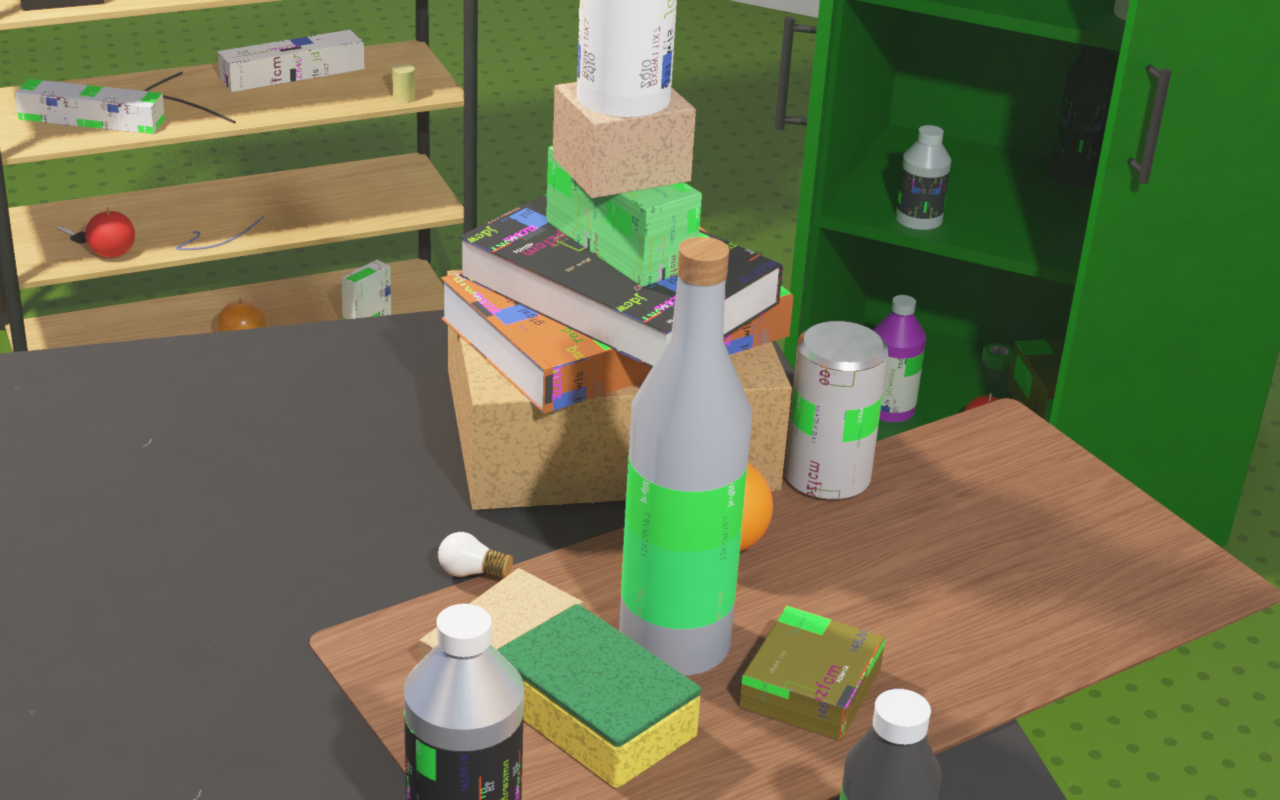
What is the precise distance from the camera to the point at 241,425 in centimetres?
156.3

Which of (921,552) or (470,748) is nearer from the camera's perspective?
(470,748)

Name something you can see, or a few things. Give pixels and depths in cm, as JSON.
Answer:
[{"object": "bulb", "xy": [472, 557], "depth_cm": 139.6}, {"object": "bottle", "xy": [687, 479], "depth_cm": 125.0}]

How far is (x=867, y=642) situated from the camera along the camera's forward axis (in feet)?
4.36

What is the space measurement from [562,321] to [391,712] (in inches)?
12.67

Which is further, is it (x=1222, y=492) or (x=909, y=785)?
(x=1222, y=492)

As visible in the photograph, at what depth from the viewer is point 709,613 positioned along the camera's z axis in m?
1.31

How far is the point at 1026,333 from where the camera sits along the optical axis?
2.85m

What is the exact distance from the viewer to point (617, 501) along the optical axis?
4.931 ft

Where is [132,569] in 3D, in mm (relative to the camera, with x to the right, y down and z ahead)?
(-354, 118, 1407)

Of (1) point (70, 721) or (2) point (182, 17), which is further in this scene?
(2) point (182, 17)

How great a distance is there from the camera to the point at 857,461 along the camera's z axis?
1.49 metres

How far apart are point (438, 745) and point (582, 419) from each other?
0.38m

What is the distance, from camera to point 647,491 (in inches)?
49.89

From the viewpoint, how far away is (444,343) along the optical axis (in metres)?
1.68

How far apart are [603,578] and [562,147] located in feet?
1.01

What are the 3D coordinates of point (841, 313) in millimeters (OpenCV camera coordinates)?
(278, -119, 2784)

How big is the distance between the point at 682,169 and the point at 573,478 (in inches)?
9.41
